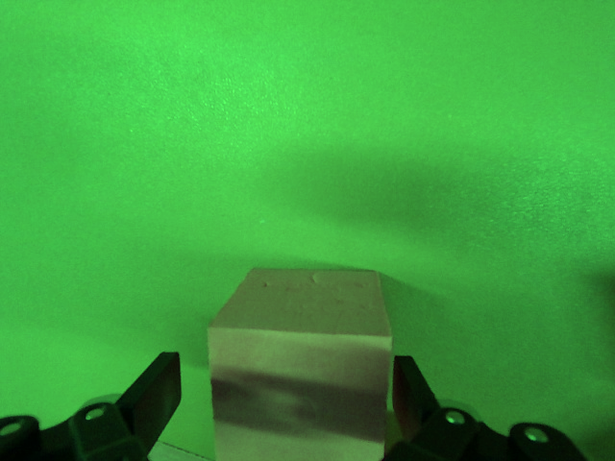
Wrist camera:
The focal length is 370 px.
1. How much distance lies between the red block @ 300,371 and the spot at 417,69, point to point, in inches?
The red block @ 300,371 and the spot at 417,69 are 5 inches apart.
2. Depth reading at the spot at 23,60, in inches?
The spot at 23,60 has a depth from the camera of 6 inches.
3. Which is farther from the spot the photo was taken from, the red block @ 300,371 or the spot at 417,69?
Ranking the red block @ 300,371 and the spot at 417,69 by depth, the farther comes out as the spot at 417,69.
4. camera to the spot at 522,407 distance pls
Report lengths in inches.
The distance from the camera to the spot at 522,407 is 7 inches.
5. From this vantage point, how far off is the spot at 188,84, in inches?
From where the picture was taken, the spot at 188,84 is about 6 inches away.
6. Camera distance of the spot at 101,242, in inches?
The camera depth at the spot at 101,242 is 7 inches.
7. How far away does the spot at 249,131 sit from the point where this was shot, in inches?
The distance from the camera to the spot at 249,131 comes out to 6 inches.
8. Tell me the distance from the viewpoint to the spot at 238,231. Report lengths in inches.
From where the picture was taken, the spot at 238,231 is about 7 inches away.
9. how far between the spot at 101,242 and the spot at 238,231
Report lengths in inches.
Between the spot at 101,242 and the spot at 238,231, the distance is 3 inches.
